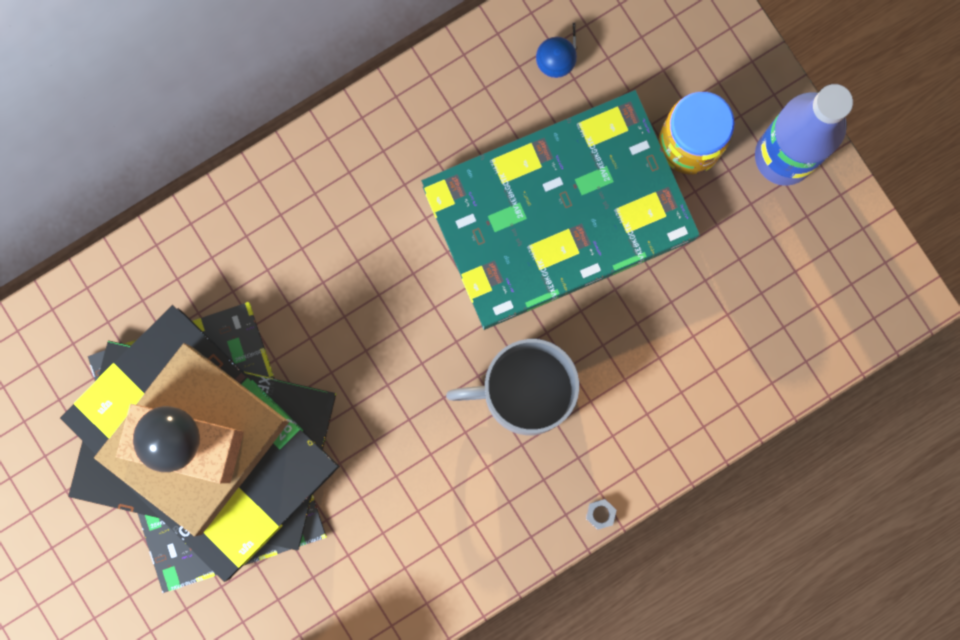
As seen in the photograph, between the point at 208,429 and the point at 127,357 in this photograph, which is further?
the point at 127,357

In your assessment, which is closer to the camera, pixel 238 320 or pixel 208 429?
pixel 208 429

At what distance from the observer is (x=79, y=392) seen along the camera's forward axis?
161.3 cm

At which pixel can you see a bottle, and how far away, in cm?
(803, 135), 146.8 cm

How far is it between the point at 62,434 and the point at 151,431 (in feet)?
0.81

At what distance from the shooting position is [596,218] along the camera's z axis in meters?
1.59

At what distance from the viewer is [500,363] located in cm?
161.1

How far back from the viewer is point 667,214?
159.2 cm

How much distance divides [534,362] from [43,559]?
507 mm

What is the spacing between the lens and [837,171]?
1632mm

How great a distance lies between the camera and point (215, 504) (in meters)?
1.51

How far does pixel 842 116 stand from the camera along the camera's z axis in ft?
4.60

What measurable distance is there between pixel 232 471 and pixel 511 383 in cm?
28.5

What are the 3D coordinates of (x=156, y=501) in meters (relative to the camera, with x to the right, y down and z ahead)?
(-0.292, 0.164, 1.507)

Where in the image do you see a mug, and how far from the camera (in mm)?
(527,387), 1608 mm

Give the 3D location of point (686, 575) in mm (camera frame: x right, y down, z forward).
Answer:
(286, 354, 2314)

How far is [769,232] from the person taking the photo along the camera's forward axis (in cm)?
162.6

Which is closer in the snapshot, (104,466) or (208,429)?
(208,429)

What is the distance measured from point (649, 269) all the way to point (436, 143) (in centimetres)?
24.2
